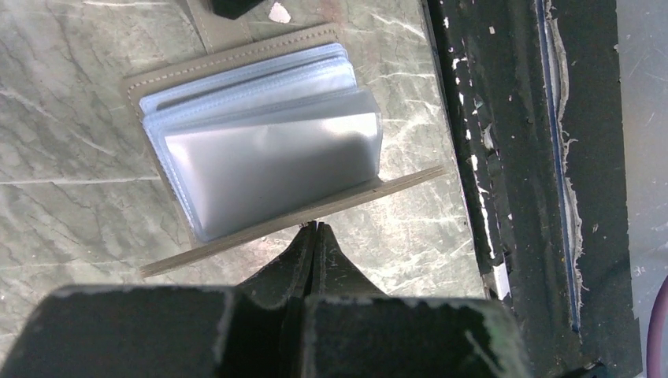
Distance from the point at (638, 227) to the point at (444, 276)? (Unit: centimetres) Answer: 16.9 centimetres
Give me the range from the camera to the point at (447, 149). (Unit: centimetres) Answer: 20.4 centimetres
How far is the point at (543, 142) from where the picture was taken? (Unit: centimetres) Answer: 22.1 centimetres
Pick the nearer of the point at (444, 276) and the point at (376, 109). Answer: The point at (376, 109)
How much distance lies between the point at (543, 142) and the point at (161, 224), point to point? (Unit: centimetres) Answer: 23.5 centimetres
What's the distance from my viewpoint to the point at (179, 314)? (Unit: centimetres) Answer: 3.2 centimetres
